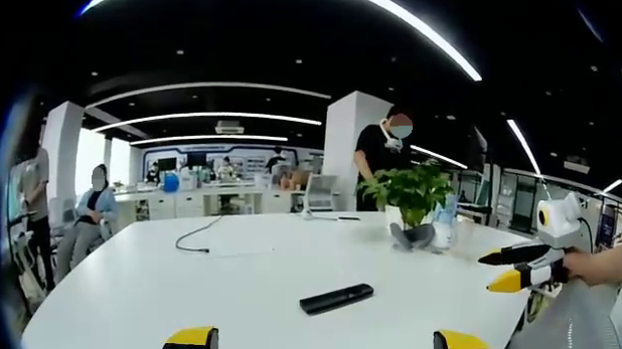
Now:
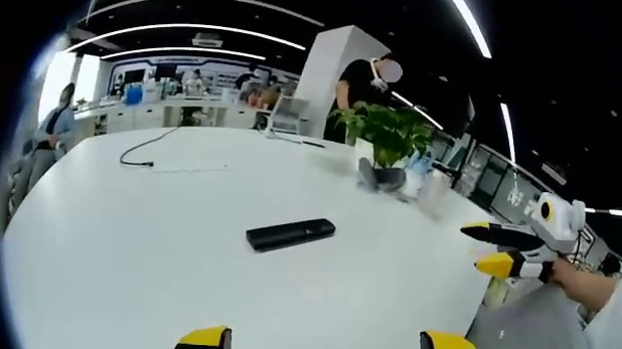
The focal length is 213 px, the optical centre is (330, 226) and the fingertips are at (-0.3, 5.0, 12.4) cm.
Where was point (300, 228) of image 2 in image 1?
[344, 293]
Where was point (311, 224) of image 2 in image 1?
[353, 289]
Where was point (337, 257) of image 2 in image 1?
[378, 313]
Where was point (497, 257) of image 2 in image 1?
[505, 275]
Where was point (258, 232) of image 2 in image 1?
[309, 300]
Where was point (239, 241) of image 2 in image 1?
[292, 309]
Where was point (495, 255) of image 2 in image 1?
[504, 274]
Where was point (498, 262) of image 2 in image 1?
[506, 278]
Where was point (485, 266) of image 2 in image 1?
[496, 286]
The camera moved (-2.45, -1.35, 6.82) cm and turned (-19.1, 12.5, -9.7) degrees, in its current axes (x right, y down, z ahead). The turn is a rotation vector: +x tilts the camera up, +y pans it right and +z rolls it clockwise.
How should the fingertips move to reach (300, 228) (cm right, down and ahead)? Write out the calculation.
In image 1: (344, 293)
Lens distortion: too large to triangulate
Estimated depth ≈ 33.4 cm
Right of the camera = (x - centre x) * depth / focal length = (300 - 330) * 33.4 / 213 = -4.7 cm
Down from the camera = (y - centre y) * depth / focal length = (228 - 226) * 33.4 / 213 = 0.3 cm
Offset = (right, down, depth) - fingertips = (-4.7, 0.3, 33.4) - (-0.3, 5.0, 12.4) = (-4.4, -4.7, 21.0) cm
Would closing now pinch that exact spot? no
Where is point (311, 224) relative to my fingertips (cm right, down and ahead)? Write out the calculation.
In image 1: (353, 289)
Lens distortion: small
Corrected for the turn = (353, 289) rotated by (19.1, -12.5, 9.7) degrees = (302, 215)
Disparity in x = 302 - 311 = -9 px, too small to triangulate
Estimated depth ≈ 35.2 cm
Right of the camera = (x - centre x) * depth / focal length = (311 - 330) * 35.2 / 213 = -3.1 cm
Down from the camera = (y - centre y) * depth / focal length = (224 - 226) * 35.2 / 213 = -0.3 cm
Offset = (right, down, depth) - fingertips = (-3.1, -0.3, 35.2) - (-0.3, 5.0, 12.4) = (-2.8, -5.3, 22.8) cm
Would closing now pinch that exact spot? no
